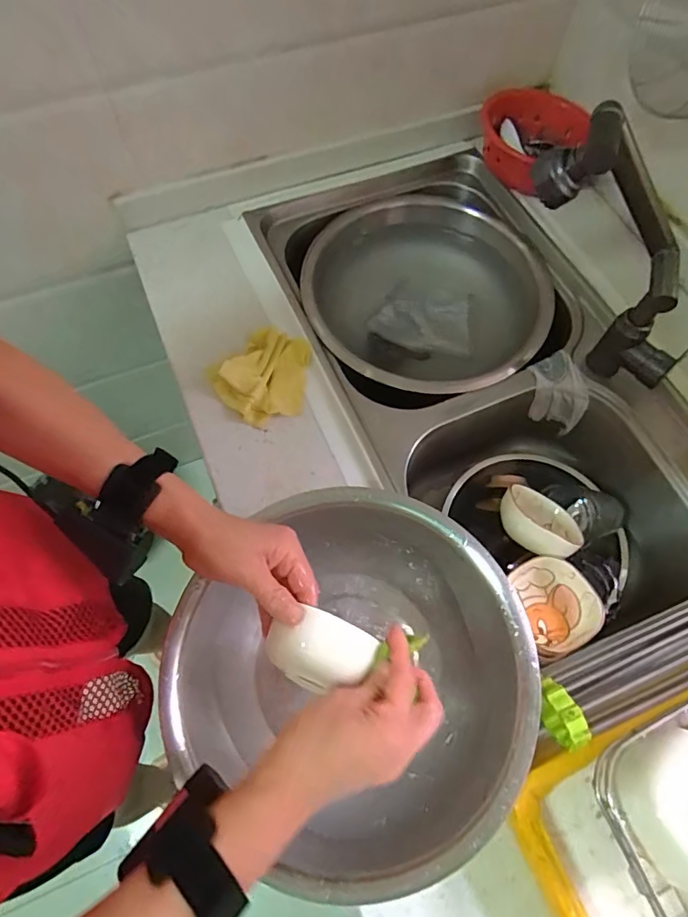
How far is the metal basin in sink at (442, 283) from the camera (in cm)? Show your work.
Edge pixels: (299, 294), (555, 294)
Actual span: about 37.7 cm
Apparent span = 555 - 299 = 256 px
Focal length: about 500 px
Depth = focal length * actual span / apparent span = 500 * 37.7 / 256 = 73.6 cm
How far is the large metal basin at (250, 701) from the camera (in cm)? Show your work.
Edge pixels: (348, 488), (348, 904)
Actual span: about 36.7 cm
Apparent span = 904 - 488 = 416 px
Depth = focal length * actual span / apparent span = 500 * 36.7 / 416 = 44.1 cm
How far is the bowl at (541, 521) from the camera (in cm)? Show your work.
Edge pixels: (502, 496), (580, 549)
Actual span: about 11.1 cm
Apparent span = sqrt((580 - 502)^2 + (549 - 496)^2) = 94 px
Depth = focal length * actual span / apparent span = 500 * 11.1 / 94 = 59.0 cm
